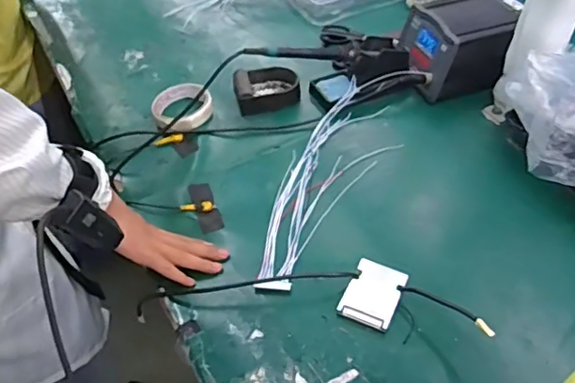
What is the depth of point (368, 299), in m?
0.651
